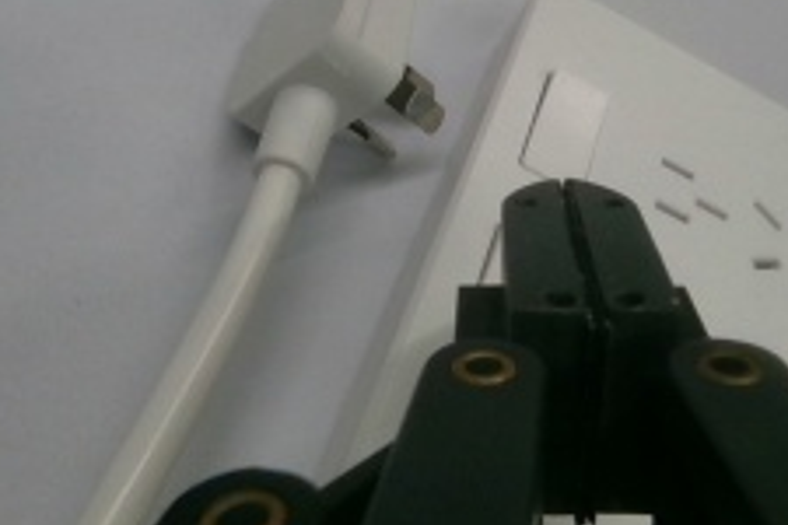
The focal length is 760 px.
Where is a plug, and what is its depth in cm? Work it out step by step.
Location: (327, 57)
Opposite edges: (236, 115), (412, 21)
Size in pixels = √((412 − 236)² + (115 − 21)²) = 200 px
True size ≈ 3.7 cm
Depth = focal length × true size / size in pixels = 760 × 3.7 / 200 = 14.1 cm
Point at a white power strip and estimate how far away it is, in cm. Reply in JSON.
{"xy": [614, 113], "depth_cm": 16.2}
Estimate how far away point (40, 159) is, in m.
0.13
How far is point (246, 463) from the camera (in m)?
0.12
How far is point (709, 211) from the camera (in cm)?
15.7
